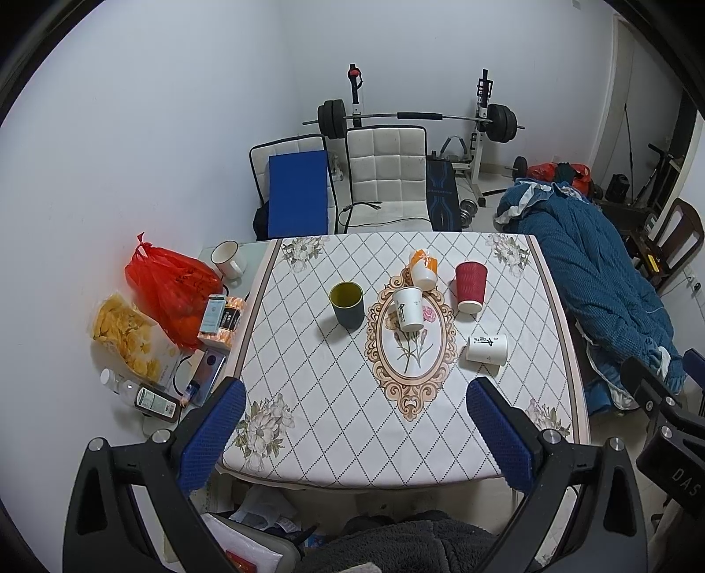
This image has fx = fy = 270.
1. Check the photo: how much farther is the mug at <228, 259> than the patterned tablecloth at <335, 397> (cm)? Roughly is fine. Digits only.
19
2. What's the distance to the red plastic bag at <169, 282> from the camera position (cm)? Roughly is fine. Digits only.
60
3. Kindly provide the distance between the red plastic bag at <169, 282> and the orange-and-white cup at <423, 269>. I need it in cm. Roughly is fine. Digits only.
66
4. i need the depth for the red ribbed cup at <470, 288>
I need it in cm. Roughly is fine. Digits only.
61
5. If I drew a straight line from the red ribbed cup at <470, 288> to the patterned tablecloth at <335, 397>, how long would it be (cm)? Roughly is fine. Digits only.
41
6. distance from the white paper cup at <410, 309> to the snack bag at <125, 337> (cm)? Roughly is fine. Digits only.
69
